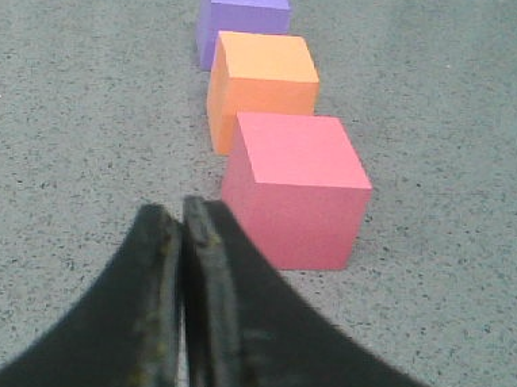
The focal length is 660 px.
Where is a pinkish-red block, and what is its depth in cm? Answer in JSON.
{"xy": [297, 186], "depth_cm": 32.6}
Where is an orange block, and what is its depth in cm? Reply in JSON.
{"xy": [264, 72], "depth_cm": 41.1}
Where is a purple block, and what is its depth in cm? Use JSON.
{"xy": [237, 3], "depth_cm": 49.8}
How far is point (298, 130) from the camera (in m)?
0.364
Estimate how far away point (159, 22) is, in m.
0.584
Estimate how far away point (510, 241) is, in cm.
40.0
